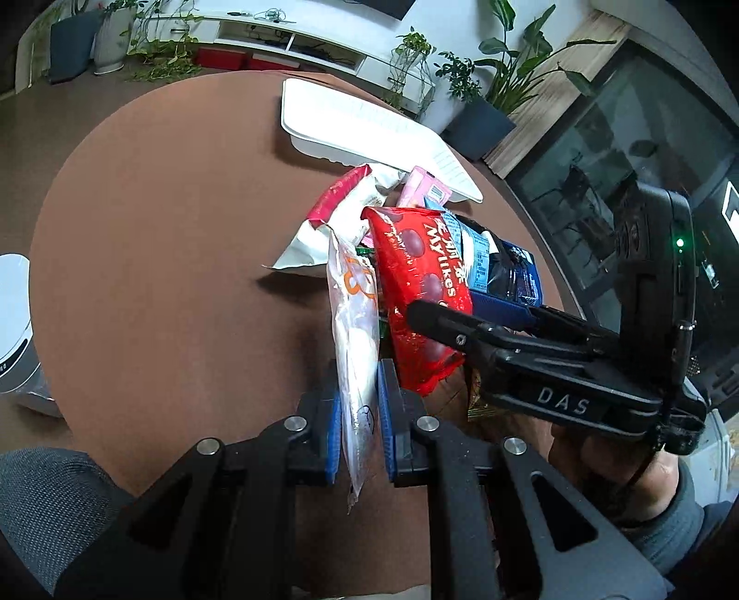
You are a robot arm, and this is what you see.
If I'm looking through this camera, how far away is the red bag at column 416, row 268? approximately 17.3 cm
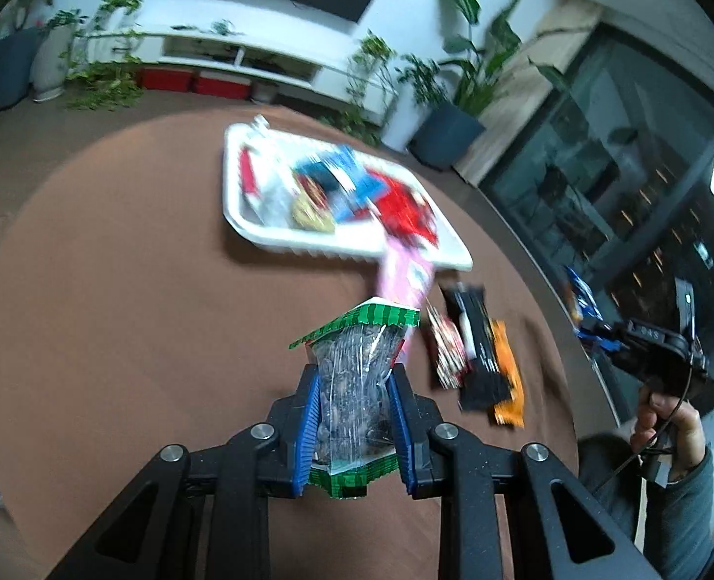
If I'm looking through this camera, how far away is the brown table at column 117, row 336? approximately 14.3 cm
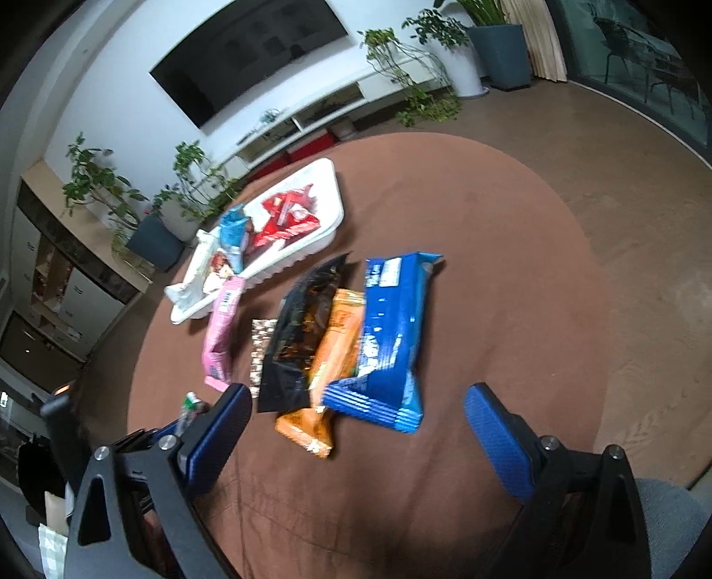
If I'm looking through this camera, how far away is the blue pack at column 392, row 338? approximately 15.1 cm
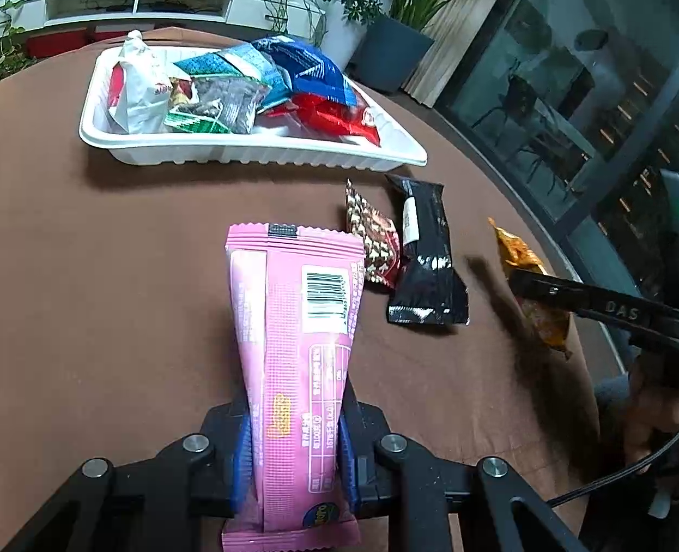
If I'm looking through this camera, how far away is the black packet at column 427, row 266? approximately 20.8 cm
